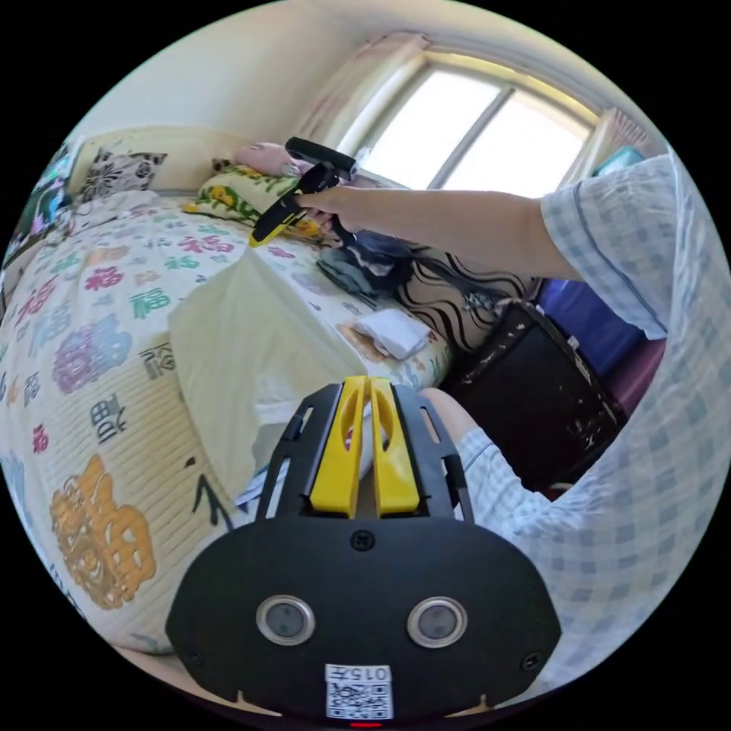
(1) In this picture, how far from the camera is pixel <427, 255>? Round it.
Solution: ~112 centimeters
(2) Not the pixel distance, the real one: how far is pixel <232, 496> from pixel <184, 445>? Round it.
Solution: ~12 centimeters
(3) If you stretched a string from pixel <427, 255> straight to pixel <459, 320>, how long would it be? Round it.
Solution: ~43 centimeters
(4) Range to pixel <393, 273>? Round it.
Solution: ~102 centimeters
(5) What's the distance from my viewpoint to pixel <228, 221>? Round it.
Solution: ~101 centimeters
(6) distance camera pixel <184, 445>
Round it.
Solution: ~25 centimeters
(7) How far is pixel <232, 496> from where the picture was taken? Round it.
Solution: ~24 centimeters
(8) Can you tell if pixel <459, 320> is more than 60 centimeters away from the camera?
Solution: Yes
